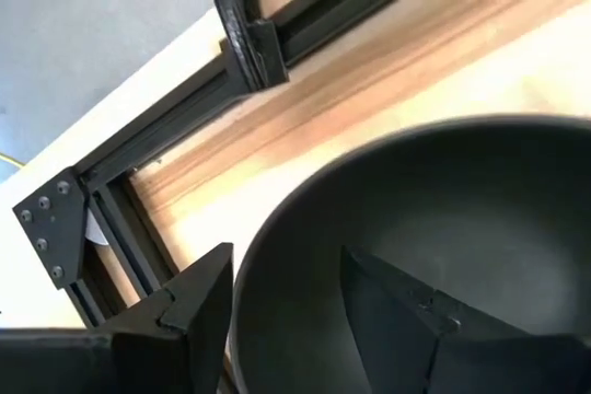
(1) What lateral offset separates the black bowl located at [468, 198] from the gripper's fingertips (m)? Roughly is fine. Reply in plain English.
Solution: About 0.07 m right, I think.
(2) How far is the black bowl located at [468, 198] from where the picture was taken (m)? Roughly is fine. Reply in plain English.
Solution: 0.14 m from the camera.
